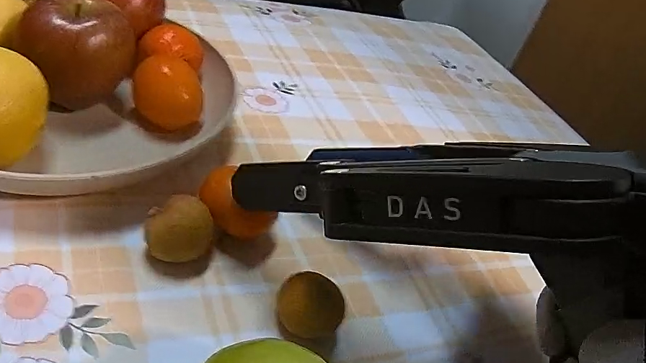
Seen through the back of a slide of this image, which side holds the beige plate @ 96,148, left or right?
a: left
b: right
b

Which way, right or left, should you tell someone standing in front of the camera and facing it to turn so the tangerine @ 164,87 is straight ahead?
a: right
b: left
a

